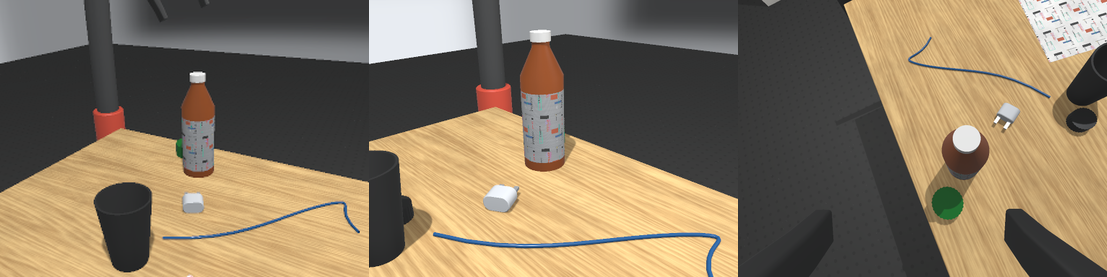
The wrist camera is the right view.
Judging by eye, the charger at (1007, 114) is 409 mm from the camera.
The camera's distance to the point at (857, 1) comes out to 588 mm.
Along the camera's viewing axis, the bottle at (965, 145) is 224 mm out.
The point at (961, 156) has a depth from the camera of 251 mm.
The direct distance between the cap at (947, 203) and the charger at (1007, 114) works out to 208 mm.
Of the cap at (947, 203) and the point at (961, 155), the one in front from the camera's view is the point at (961, 155).
